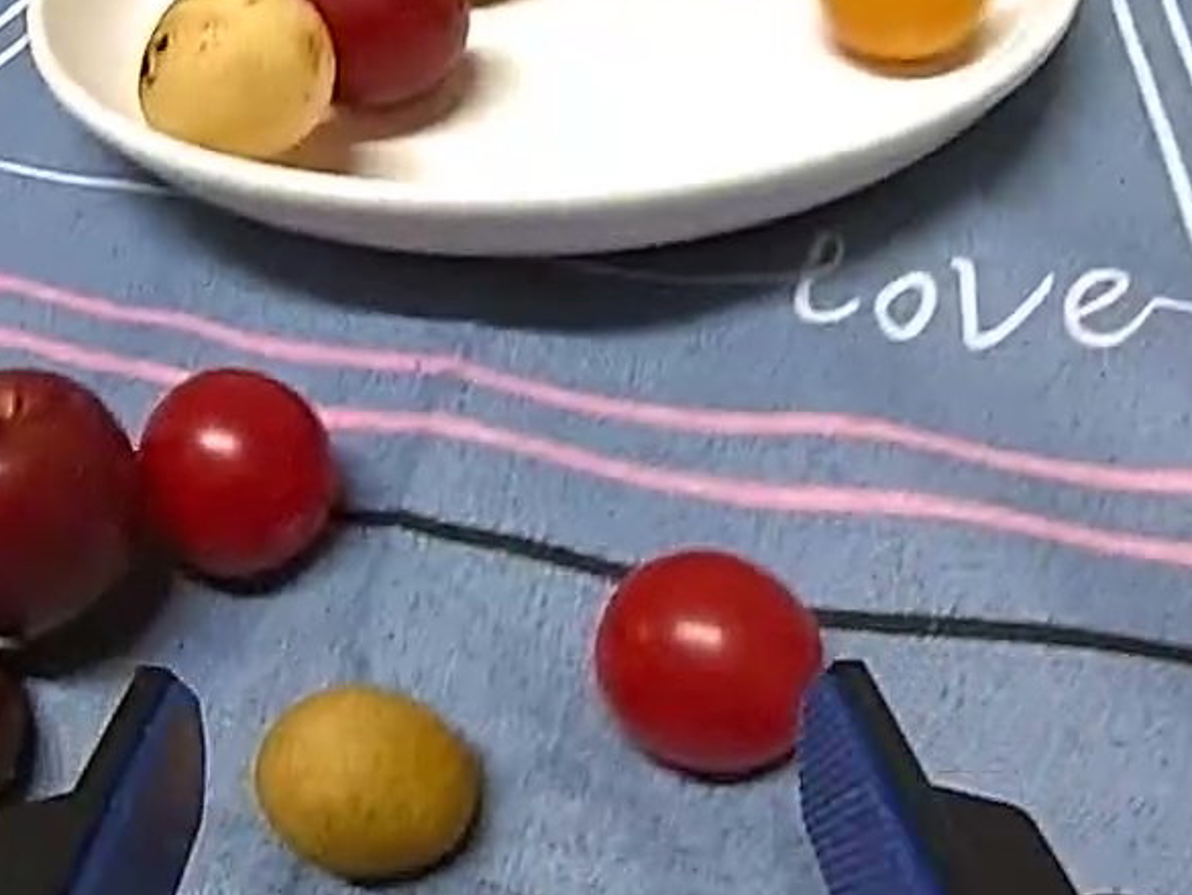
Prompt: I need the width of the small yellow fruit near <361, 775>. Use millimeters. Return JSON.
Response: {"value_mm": 27}

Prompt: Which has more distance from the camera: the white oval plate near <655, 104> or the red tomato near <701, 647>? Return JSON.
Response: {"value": "white oval plate"}

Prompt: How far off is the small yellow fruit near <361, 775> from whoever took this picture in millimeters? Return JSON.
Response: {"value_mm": 147}

